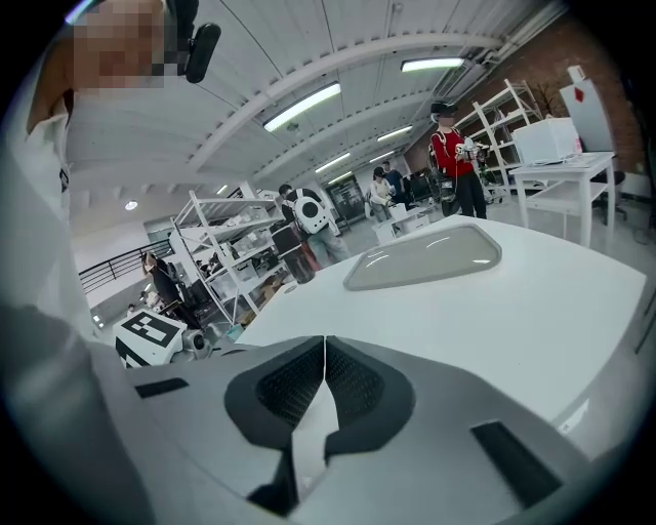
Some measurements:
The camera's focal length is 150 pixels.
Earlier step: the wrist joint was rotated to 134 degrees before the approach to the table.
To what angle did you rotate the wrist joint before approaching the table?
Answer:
I rotated the wrist joint to 134 degrees.
Range to the dish at (426,255)? I need it in m.
Answer:
Roughly 0.34 metres
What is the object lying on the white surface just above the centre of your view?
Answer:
It is a shallow grey tray with rounded corners.
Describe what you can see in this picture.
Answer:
A gripper with dark textured fingers faces a white table with a tray on it, in a large indoor workspace with white shelves and several people in the background.
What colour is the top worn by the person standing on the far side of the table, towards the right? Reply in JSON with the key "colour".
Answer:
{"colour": "red"}
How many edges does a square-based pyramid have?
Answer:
Eight edges
